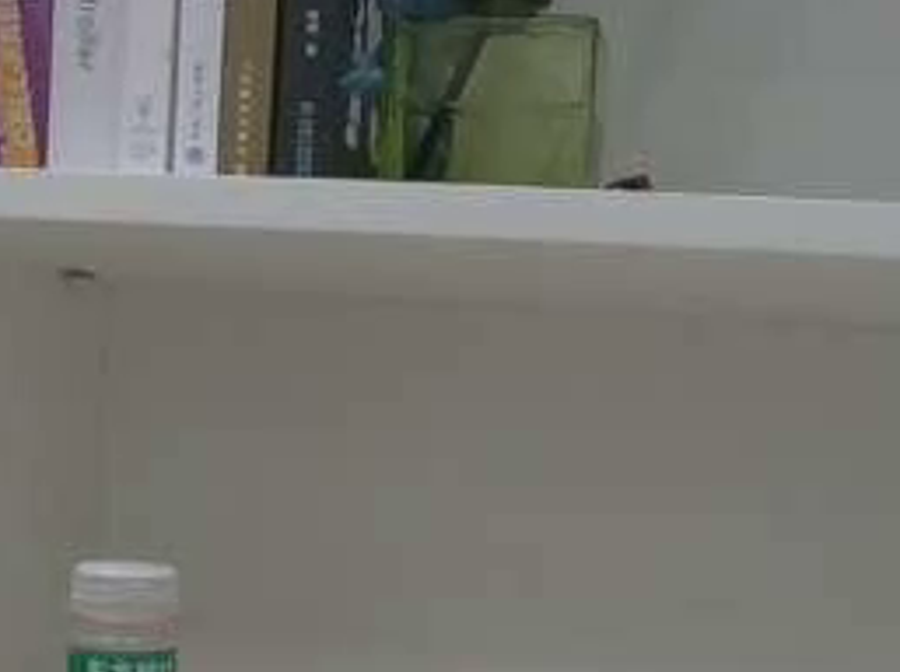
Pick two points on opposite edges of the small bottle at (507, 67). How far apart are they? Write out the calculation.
True size ≈ 8.7 cm
Edges: (393, 63), (599, 71)
Size in the image = √((599 − 393)² + (71 − 63)²) = 206 px
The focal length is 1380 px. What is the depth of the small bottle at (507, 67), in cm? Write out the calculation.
Depth = focal length × true size ÷ size in the image = 1380 × 8.7 ÷ 206 = 58.3 cm
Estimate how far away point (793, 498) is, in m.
0.686
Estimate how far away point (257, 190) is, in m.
0.472
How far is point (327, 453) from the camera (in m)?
0.719
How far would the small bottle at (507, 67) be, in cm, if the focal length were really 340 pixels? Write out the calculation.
Depth = focal length × true size ÷ size in the image = 340 × 8.7 ÷ 206 = 14.4 cm
